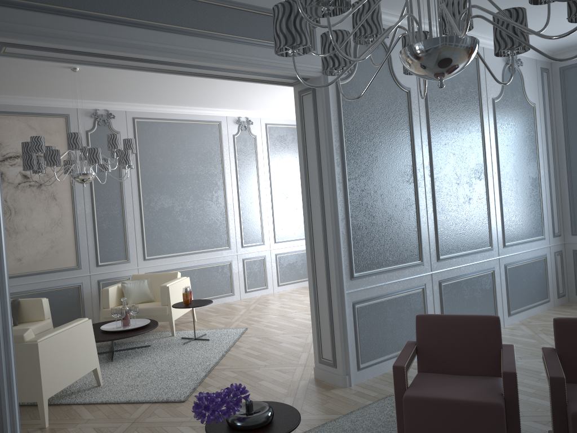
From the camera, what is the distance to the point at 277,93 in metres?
6.38

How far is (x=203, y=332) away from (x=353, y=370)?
7.56 ft

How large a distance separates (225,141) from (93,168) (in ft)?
6.25

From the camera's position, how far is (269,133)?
302 inches

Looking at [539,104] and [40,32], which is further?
[539,104]

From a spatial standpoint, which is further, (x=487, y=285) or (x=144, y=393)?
(x=487, y=285)

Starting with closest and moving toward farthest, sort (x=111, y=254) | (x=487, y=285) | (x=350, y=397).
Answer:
(x=350, y=397) < (x=487, y=285) < (x=111, y=254)

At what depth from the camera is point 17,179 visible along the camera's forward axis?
557 cm

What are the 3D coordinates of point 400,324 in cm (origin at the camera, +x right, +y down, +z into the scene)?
(87, 90, 387)

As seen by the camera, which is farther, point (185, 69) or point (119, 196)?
point (119, 196)

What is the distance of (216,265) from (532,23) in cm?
477

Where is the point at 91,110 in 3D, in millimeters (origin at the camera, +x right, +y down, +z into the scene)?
(-2404, -1180, 6082)

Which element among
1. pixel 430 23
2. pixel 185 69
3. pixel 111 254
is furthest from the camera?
pixel 111 254

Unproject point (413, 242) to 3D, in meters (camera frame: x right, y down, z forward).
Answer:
(1.00, 0.28, 4.00)

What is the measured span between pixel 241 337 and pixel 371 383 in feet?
6.13

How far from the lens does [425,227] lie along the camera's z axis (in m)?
4.10

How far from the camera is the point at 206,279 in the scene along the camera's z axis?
272 inches

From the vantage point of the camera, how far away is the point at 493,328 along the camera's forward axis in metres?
2.68

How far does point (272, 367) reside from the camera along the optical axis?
408 cm

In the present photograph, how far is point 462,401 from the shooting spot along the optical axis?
7.47ft

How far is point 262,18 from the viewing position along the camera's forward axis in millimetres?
3207

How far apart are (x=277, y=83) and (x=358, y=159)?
0.80m

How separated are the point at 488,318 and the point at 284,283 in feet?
16.9
